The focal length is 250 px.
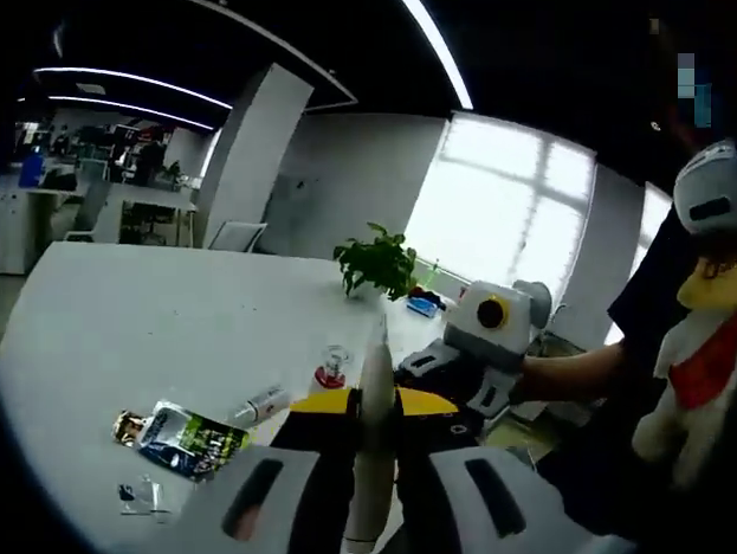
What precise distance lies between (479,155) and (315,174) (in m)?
2.211

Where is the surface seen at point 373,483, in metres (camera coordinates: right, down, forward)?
(0.002, 0.080, 0.072)

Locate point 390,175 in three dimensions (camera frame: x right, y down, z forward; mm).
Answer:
(261, -1181, 2744)

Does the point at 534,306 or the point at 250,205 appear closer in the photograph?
the point at 534,306

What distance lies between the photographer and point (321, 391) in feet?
1.042

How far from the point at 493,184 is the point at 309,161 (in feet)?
8.452

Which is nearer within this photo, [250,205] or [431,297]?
[431,297]

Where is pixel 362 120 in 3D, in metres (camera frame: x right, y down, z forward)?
(-0.086, -2.166, 2.968)

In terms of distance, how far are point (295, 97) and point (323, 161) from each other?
41.22 inches

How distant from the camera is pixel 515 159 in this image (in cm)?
204.6

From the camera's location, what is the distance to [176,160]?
407.0cm

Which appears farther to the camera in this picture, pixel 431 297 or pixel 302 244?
pixel 302 244

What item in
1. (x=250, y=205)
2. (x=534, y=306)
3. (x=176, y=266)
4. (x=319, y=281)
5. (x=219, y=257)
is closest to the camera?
(x=534, y=306)

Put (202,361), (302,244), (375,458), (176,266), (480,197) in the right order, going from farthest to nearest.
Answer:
1. (302,244)
2. (480,197)
3. (176,266)
4. (202,361)
5. (375,458)

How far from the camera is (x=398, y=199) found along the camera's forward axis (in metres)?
2.697

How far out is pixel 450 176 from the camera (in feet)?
7.959

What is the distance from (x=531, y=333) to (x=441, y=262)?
2.402 metres

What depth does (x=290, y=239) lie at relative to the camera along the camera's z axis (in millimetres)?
3495

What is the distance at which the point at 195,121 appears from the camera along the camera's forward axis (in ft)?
13.101

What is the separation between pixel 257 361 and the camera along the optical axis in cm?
48.0

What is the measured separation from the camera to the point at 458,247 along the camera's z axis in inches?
94.57

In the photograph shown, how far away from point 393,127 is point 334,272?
2.317m

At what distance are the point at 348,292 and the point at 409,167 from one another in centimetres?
209.8
